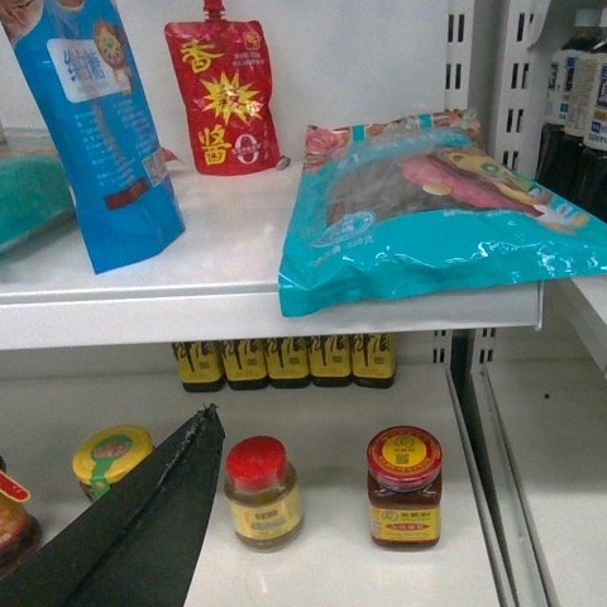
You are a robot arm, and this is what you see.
### Please estimate how far the teal snack bag at (71, 47) lies ahead of the gripper tips along its pointing axis.
~26 cm

### Please report the left/right offset of the teal snack bag at (71, 47) from the gripper.
left 19 cm

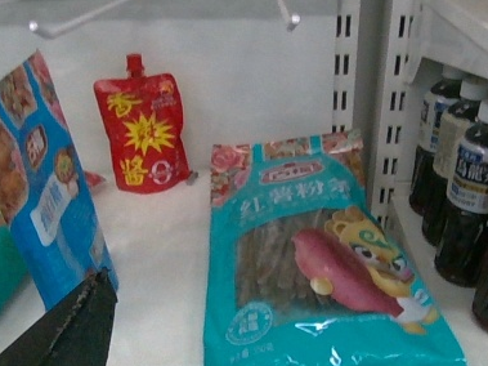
### Please estimate how far the teal snack bag at (314, 303) lies ahead of the gripper tips along its pointing axis.
~24 cm

